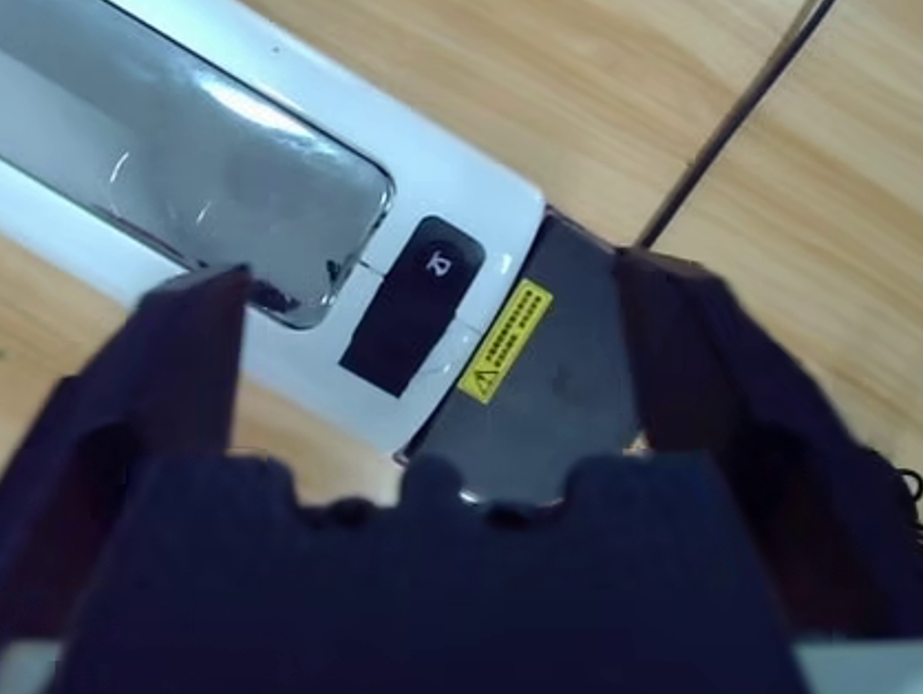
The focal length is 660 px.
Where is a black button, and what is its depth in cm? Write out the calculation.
Pixel: (418, 295)
Edge pixels: (368, 381), (459, 230)
Apparent size = sqrt((459 - 368)**2 + (381 - 230)**2) = 176 px
Actual size ~ 4.8 cm
Distance = focal length * actual size / apparent size = 660 * 4.8 / 176 = 18.0 cm
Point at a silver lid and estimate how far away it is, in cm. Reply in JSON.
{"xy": [100, 96], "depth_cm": 17.1}
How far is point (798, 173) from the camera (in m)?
0.41
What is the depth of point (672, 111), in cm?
40.0
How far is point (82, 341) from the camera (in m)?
0.39
